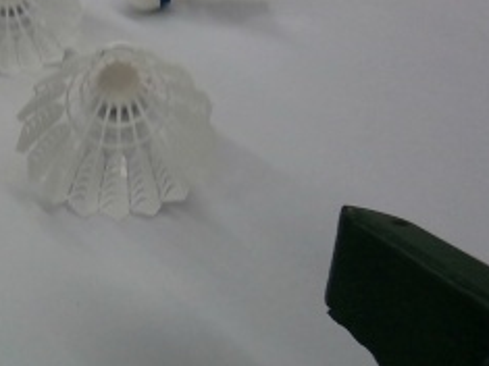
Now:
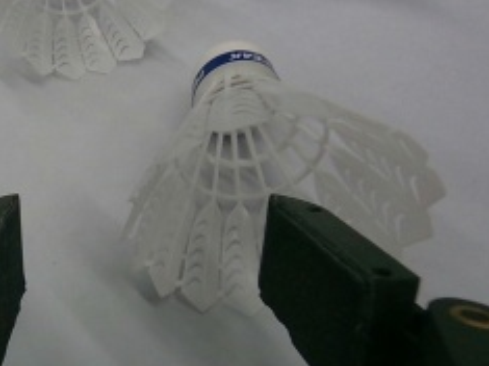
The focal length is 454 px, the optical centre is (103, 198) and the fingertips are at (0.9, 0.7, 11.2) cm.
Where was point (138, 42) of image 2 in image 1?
[59, 51]
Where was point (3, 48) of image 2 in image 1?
out of view
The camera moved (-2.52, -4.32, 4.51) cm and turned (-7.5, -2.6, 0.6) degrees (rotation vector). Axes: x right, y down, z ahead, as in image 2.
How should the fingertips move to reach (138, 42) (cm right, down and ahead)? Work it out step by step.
In image 1: (59, 51)
Lens distortion: small
Without the rotation = (59, 51) rotated by (7.5, 2.6, -0.6) degrees = (76, -17)
Parallax in x = 76 - 138 = -62 px
Pixels from centre = 76 - 103 = -27 px
Depth = (focal length * move right - pixels from centre * move ahead) / parallax = (454 * (-2.52) - (-27) * 4.51) / (-62) = (-1144.08 - (-121.77)) / (-62) = -1022.31 / (-62) = 16.5 cm
Right of the camera = (x - centre x) * depth / focal length = (138 - 103) * 16.5 / 454 = 1.3 cm
Down from the camera = (y - centre y) * depth / focal length = (42 - 198) * 16.5 / 454 = -5.7 cm
Offset = (right, down, depth) - fingertips = (1.3, -5.7, 16.5) - (0.9, 0.7, 11.2) = (0.4, -6.4, 5.3) cm
Is that point where the fingertips would close? no
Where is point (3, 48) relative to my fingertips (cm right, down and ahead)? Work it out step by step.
In image 1: out of view, so can't triangulate
Depth: about 17.7 cm
Right of the camera = (x - centre x) * depth / focal length = (3 - 103) * 17.7 / 454 = -3.9 cm
Down from the camera = (y - centre y) * depth / focal length = (48 - 198) * 17.7 / 454 = -5.8 cm
Offset = (right, down, depth) - fingertips = (-3.9, -5.8, 17.7) - (0.9, 0.7, 11.2) = (-4.8, -6.5, 6.5) cm
Is that point where the fingertips would close? no
